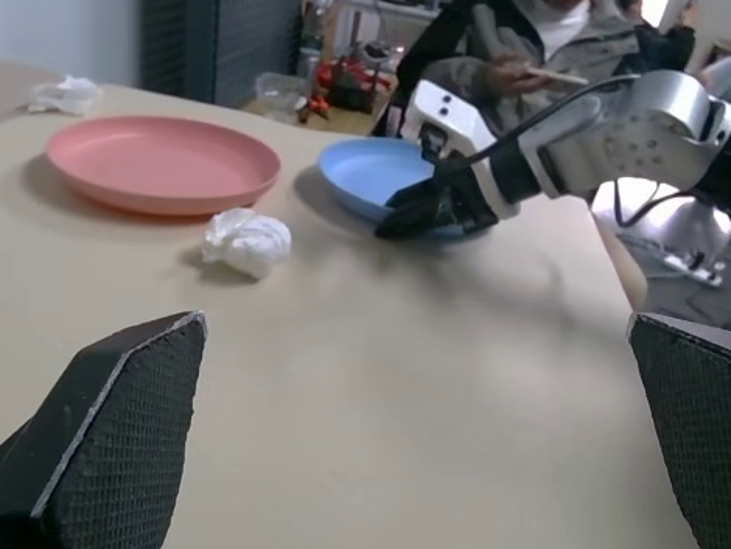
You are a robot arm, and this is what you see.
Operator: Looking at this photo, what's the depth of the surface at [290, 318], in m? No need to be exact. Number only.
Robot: 0.38
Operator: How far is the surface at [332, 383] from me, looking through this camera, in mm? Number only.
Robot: 334
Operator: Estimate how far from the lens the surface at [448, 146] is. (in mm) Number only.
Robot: 450
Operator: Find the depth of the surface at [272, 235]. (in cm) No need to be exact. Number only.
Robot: 41
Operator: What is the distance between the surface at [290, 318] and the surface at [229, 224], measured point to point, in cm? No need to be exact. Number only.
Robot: 8
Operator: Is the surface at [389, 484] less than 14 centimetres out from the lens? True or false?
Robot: False.
